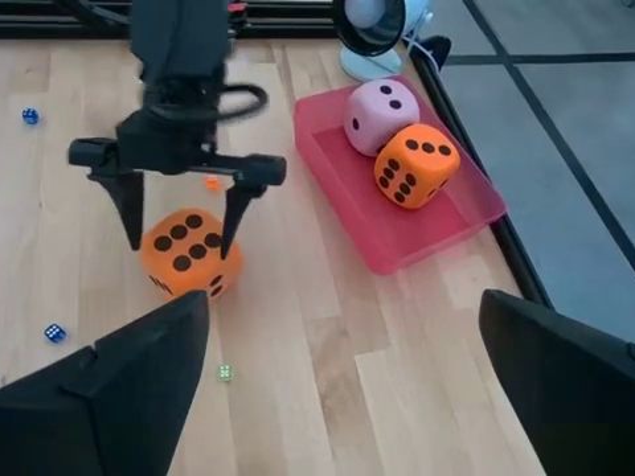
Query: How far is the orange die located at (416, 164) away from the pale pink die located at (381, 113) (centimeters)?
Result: Going straight from the orange die located at (416, 164) to the pale pink die located at (381, 113) covers 9.3 cm.
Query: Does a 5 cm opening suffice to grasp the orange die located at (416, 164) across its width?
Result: No
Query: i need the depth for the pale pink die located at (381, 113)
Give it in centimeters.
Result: From the lens, the pale pink die located at (381, 113) is about 55.9 cm away.
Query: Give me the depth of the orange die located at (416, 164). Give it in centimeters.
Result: The orange die located at (416, 164) is at a depth of 51.5 cm.
